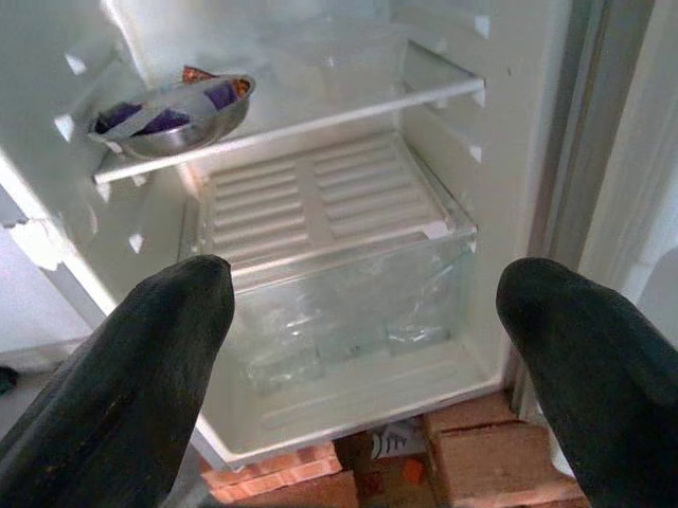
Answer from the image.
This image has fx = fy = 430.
(1) Taking 20 cm as the threshold, is the covered metal bowl seen at (175,111) beyond it from the camera? Format: JSON
Solution: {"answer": true}
(2) What's the depth of point (540,156) in this frame (cm)? No need to be exact. Format: JSON
Solution: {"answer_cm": 37}
(3) For this image, determine the depth of point (469,196). I need it in cm. No need to be exact. Format: JSON
Solution: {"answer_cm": 50}
(4) Measure how far point (609,233) and the covered metal bowl seen at (175,111) are from each other. I need it in cm. No need to be exact. Format: JSON
Solution: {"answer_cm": 36}
(5) how far away is point (609,233) from the camera in this shot
I need it in cm. No need to be exact. Format: JSON
Solution: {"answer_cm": 30}
(6) Distance of point (563,300) from the lens (cm)? No need to be exact. Format: JSON
Solution: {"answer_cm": 8}
(7) How much distance separates the camera from point (524,76) (cm)? No need to be exact. Format: JSON
Solution: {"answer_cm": 35}
